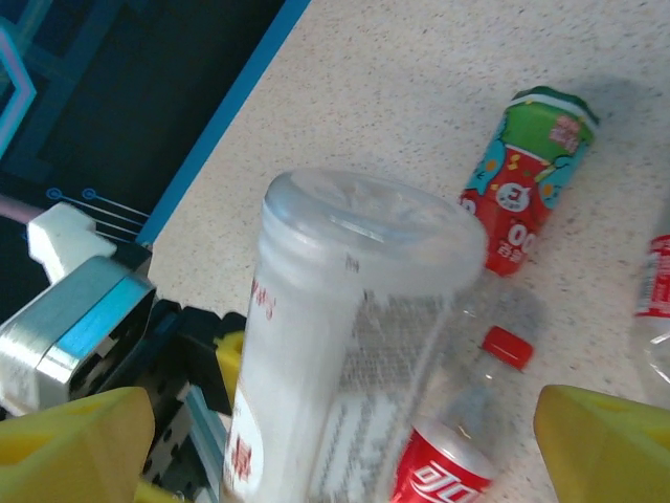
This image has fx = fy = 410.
In top-left-origin pixel coordinates, would checking whether the y of the red cap at (504, 345) is below the y of the red-capped bottle at (452, 461) numerically return true? Answer: yes
If a pan meant to centre the red-capped bottle at (452, 461) went the right way but far too far, which edge of the view would the red-capped bottle at (452, 461) drift toward, left or right? Answer: left
